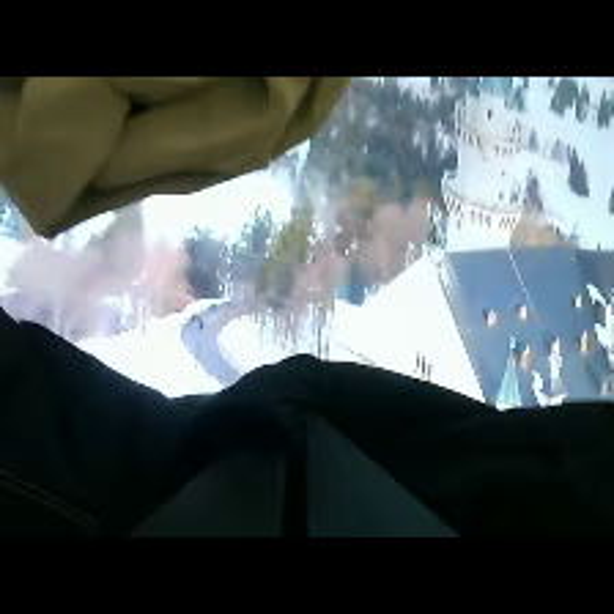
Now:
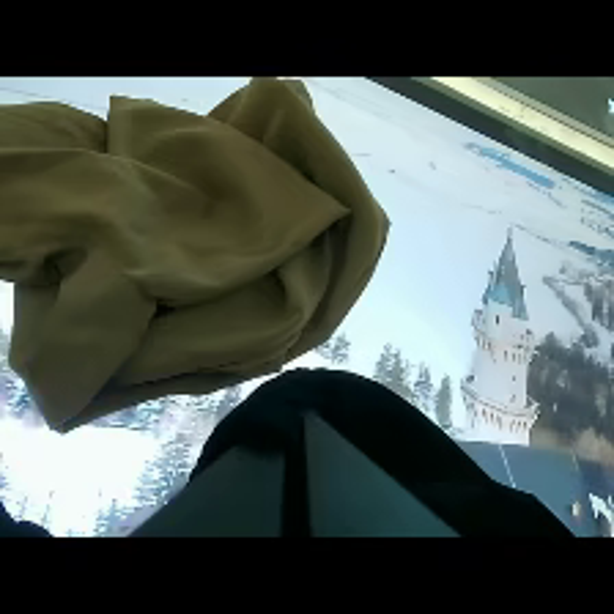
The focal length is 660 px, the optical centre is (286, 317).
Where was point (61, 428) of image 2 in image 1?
[47, 233]
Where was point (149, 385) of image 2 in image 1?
[130, 188]
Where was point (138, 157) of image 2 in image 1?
out of view
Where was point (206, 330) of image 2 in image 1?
[185, 127]
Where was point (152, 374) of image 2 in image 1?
[132, 176]
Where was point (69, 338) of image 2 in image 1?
[41, 139]
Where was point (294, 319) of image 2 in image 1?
[277, 112]
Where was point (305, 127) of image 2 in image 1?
out of view
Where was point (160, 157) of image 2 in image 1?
out of view
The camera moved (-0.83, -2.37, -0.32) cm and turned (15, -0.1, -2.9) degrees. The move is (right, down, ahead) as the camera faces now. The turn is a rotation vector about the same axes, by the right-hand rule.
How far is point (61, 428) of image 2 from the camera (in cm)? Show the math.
Same point in image 1: (47, 233)
Lens distortion: small
With the camera's turn undone = (47, 233) rotated by (-15, 0.1, 2.9) degrees = (49, 395)
Shift in y = 395 − 428 = -33 px
Pixels from centre = 395 − 317 = 78 px
Depth = (focal length × move down − pixels from centre × move ahead) ÷ shift = (660 × (-2.37) − 78 × (-0.32)) ÷ (-33) = (-1564.2 − (-24.96)) ÷ (-33) = -1539.24 ÷ (-33) = 46.6 cm
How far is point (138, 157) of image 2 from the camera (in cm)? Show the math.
Same point in image 1: out of view, so can't triangulate
Depth ≈ 55.4 cm
